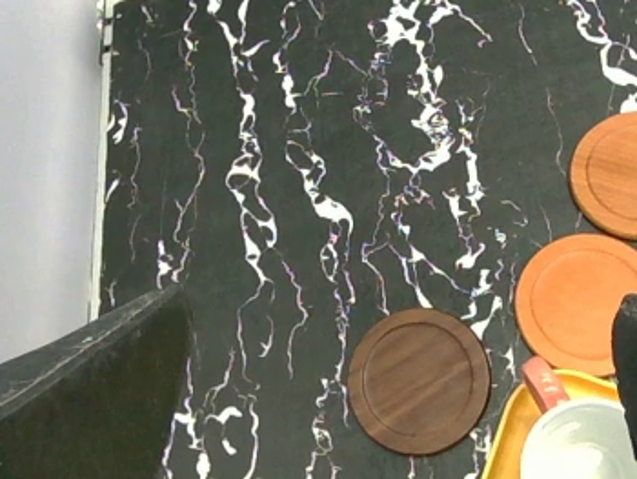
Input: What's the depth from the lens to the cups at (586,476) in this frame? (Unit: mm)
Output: I'd estimate 317mm.
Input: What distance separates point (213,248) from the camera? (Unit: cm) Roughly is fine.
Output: It's roughly 52cm from the lens.
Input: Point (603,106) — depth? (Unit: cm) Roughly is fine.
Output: Maybe 46cm.
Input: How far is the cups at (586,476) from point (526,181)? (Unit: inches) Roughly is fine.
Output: That's roughly 8in.
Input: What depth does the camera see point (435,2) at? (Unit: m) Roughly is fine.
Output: Close to 0.53m.
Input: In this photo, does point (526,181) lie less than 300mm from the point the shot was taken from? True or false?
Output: false
